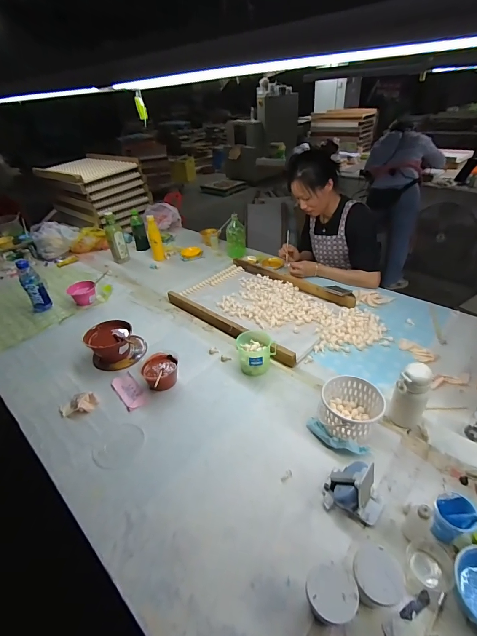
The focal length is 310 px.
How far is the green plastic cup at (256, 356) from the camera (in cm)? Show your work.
Opposite edges: (255, 330), (255, 376)
True size ≈ 13.6 cm
Apparent size = 376 − 330 = 46 px
Depth = focal length × true size / apparent size = 310 × 13.6 / 46 = 91.7 cm
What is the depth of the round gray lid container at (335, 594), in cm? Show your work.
Opposite edges: (332, 563), (332, 625)
True size ≈ 9.6 cm
Apparent size = 625 − 563 = 62 px
Depth = focal length × true size / apparent size = 310 × 9.6 / 62 = 48.0 cm
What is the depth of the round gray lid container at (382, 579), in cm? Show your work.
Opposite edges: (379, 544), (379, 607)
True size ≈ 10.0 cm
Apparent size = 607 − 544 = 63 px
Depth = focal length × true size / apparent size = 310 × 10.0 / 63 = 49.2 cm
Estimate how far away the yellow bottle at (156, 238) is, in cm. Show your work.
Opposite edges: (149, 215), (160, 261)
True size ≈ 23.5 cm
Apparent size = √((160 − 149)² + (261 − 215)²) = 47 px
Depth = focal length × true size / apparent size = 310 × 23.5 / 47 = 155.0 cm
